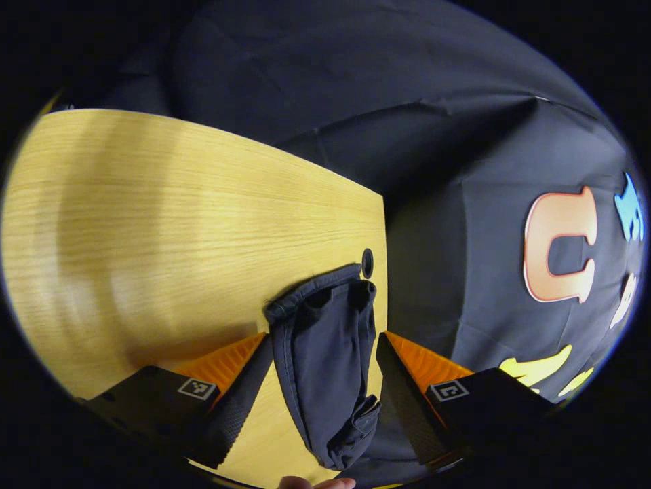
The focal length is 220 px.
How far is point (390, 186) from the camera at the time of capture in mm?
498

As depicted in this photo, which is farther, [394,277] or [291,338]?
[394,277]

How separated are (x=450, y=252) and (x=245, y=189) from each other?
0.430 m

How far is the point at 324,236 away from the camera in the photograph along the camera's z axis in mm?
241

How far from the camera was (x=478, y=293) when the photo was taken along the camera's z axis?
0.379 m

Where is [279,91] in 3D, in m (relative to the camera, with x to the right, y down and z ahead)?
(-0.107, -0.394, 0.369)

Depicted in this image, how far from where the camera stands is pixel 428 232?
0.446 metres

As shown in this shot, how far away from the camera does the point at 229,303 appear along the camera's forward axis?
126mm

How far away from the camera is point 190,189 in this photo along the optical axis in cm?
10.3

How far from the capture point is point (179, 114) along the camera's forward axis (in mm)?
401

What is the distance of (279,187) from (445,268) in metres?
0.407

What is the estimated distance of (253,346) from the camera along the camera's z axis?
4.56 inches

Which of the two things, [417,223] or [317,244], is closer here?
[317,244]

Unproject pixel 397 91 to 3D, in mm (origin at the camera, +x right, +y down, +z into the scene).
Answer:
(151, -377, 339)

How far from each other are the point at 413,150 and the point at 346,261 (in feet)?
1.211

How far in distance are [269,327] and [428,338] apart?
0.445 metres

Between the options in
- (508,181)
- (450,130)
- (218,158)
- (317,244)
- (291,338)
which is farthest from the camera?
(450,130)
